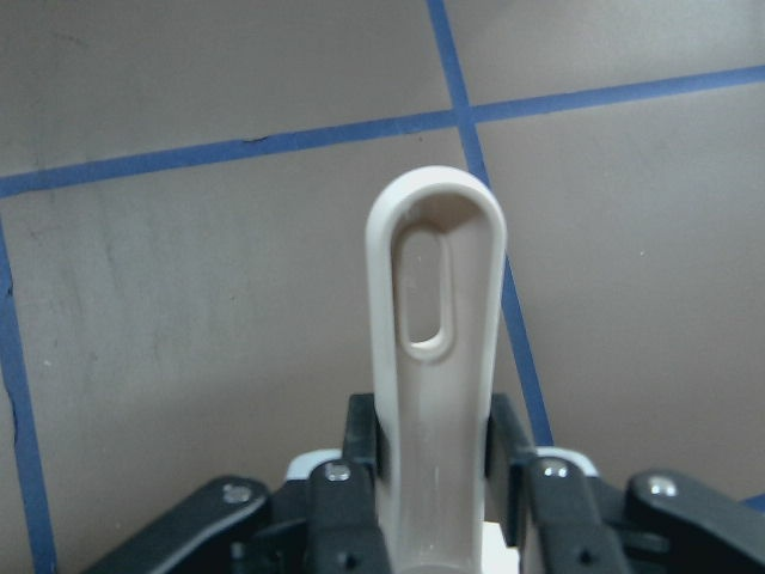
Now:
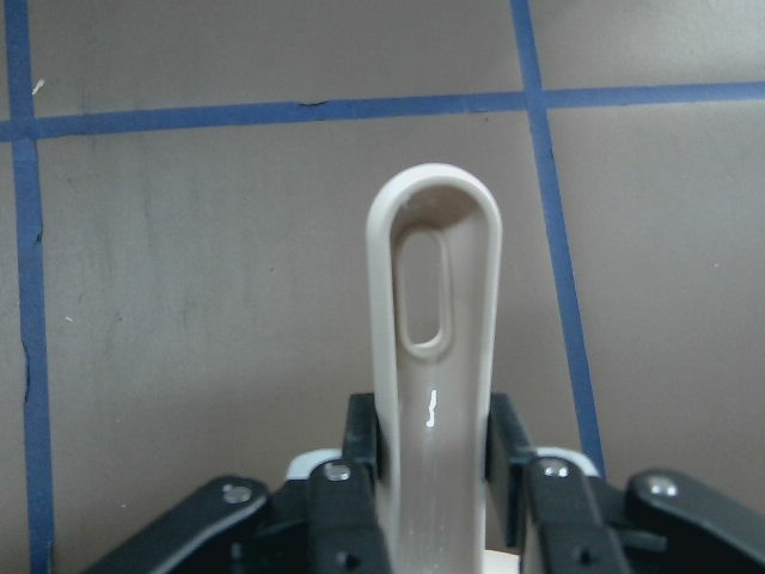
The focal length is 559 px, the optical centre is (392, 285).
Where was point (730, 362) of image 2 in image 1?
[659, 341]
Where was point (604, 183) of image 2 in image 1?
[532, 188]
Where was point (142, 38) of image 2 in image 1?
[88, 92]
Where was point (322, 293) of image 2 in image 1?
[281, 315]
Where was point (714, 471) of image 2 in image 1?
[650, 440]
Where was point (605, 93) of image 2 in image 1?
[528, 104]
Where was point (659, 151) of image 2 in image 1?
[581, 153]
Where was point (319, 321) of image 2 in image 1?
[281, 341]
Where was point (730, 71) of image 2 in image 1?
[642, 71]
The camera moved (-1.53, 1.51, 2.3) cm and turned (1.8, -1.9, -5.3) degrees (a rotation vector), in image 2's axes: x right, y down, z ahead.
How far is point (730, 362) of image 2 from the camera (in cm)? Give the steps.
In image 1: (659, 341)
Lens distortion: small
Corrected for the turn = (659, 341) rotated by (-1.8, 1.9, 5.3) degrees = (676, 386)
Disparity in x = 676 - 730 = -54 px
Pixels from centre = 676 - 392 = 284 px
Depth = (focal length · move right - pixels from centre · move ahead) / disparity = (559 · (-1.53) - 284 · 2.3) / (-54) = (-855.27 - 653.2) / (-54) = -1508.47 / (-54) = 27.9 cm
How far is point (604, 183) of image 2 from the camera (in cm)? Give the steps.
In image 1: (532, 188)
Lens distortion: small
Corrected for the turn = (532, 188) rotated by (-1.8, 1.9, 5.3) degrees = (559, 219)
Disparity in x = 559 - 604 = -45 px
Pixels from centre = 559 - 392 = 167 px
Depth = (focal length · move right - pixels from centre · move ahead) / disparity = (559 · (-1.53) - 167 · 2.3) / (-45) = (-855.27 - 384.1) / (-45) = -1239.37 / (-45) = 27.5 cm
